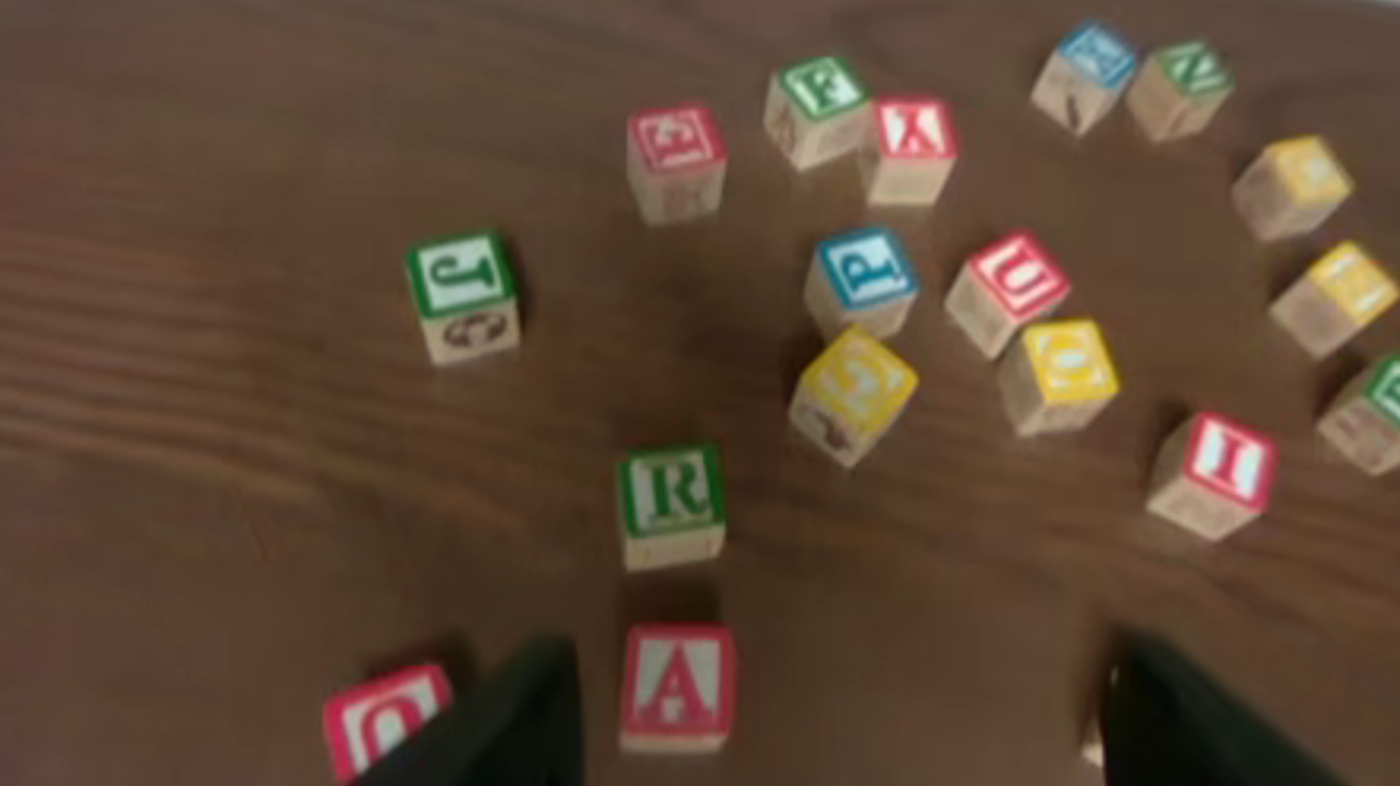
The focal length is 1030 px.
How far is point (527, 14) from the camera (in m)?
0.433
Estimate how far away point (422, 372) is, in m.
0.348
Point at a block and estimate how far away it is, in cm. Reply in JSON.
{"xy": [460, 274], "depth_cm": 33.4}
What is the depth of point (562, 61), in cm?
42.5
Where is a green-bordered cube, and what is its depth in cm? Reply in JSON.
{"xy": [673, 480], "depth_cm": 31.4}
